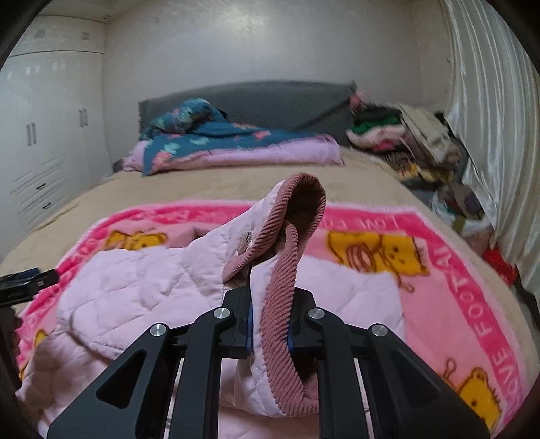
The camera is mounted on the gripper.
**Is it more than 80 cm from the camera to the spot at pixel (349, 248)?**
No

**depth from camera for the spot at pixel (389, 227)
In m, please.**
Around 0.477 m

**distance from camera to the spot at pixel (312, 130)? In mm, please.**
Around 1682 mm

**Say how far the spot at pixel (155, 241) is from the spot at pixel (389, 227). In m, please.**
Around 0.595 m

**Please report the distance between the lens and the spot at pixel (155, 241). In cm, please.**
Around 45.3 cm

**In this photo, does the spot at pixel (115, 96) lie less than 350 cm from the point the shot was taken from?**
Yes

